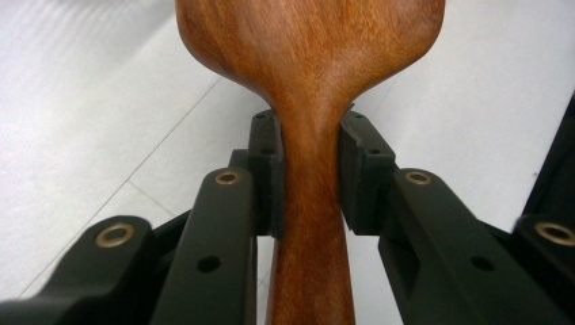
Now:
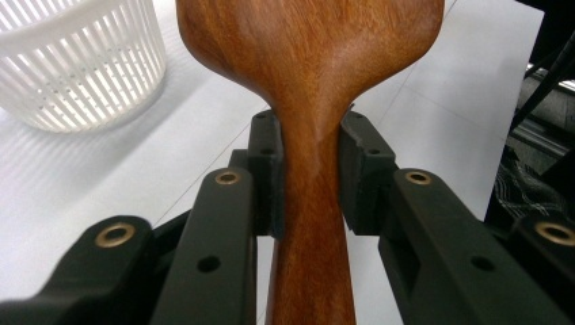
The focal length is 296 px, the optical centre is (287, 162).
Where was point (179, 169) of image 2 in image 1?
hidden
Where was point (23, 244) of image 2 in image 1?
[64, 114]
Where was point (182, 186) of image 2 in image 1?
hidden
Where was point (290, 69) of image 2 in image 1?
moved
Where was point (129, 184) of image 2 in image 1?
[168, 56]
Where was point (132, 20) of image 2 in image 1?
out of view
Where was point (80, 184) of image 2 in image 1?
[114, 54]
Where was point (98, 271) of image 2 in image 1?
on the gripper
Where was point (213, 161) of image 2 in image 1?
hidden
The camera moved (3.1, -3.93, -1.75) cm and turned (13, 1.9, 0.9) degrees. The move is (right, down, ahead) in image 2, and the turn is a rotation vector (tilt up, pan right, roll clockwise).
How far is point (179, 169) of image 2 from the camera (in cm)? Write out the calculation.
Same point in image 1: hidden, so can't triangulate
Depth ≈ 22.2 cm
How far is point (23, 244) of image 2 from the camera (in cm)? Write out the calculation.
Same point in image 1: (64, 114)
Lens distortion: small
With the camera's turn undone = (64, 114) rotated by (-13, -1.9, -0.9) degrees = (50, 185)
Parallax in y = 185 - 244 = -59 px
Pixels from centre = 185 - 162 = 23 px
Depth = (focal length × move down - pixels from centre × move ahead) / parallax = (296 × (-3.93) - 23 × (-1.75)) / (-59) = (-1163.28 - (-40.25)) / (-59) = -1123.03 / (-59) = 19.0 cm
